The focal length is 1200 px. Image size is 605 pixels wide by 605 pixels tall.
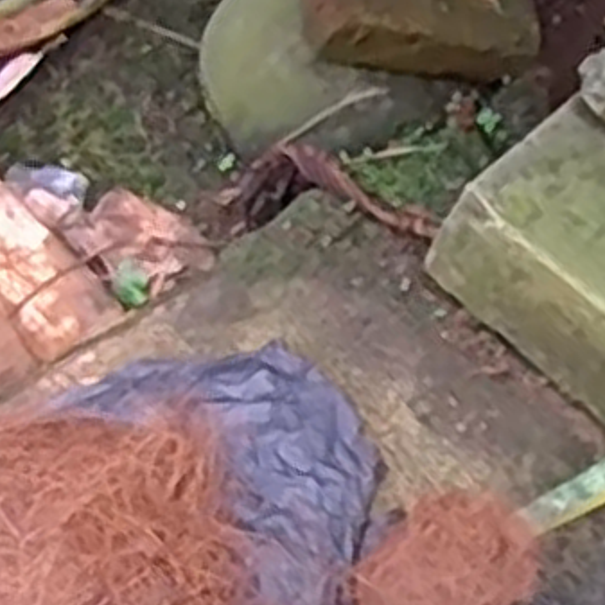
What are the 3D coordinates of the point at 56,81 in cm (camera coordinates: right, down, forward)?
(-18.6, -16.6, 92.1)

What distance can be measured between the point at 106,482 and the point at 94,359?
0.440 ft

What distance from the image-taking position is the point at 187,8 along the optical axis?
989 millimetres

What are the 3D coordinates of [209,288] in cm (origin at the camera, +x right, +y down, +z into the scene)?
(-5.8, -0.9, 75.4)

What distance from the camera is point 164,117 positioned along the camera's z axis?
908 millimetres

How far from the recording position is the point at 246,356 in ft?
2.306

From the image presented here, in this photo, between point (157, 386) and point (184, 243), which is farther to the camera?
point (184, 243)

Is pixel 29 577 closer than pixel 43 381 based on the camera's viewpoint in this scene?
Yes

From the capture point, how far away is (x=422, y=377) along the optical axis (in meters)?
0.734

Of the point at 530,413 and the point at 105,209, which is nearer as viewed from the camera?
the point at 530,413

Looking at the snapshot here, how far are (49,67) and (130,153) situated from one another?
0.331ft

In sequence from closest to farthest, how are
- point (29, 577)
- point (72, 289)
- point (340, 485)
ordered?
1. point (29, 577)
2. point (340, 485)
3. point (72, 289)

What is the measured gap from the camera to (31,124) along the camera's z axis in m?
0.910

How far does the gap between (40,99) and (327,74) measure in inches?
8.82

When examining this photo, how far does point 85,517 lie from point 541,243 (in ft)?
0.966

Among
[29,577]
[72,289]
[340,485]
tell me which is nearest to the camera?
[29,577]

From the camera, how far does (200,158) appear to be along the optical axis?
90.2 cm

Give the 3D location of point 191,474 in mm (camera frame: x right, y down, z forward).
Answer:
(-56, 87, 601)

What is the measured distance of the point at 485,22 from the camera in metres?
0.840

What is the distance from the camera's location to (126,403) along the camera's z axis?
2.252 ft

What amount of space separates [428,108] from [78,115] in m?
0.257

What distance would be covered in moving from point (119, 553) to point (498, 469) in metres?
0.242

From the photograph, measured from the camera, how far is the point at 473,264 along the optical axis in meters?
0.724
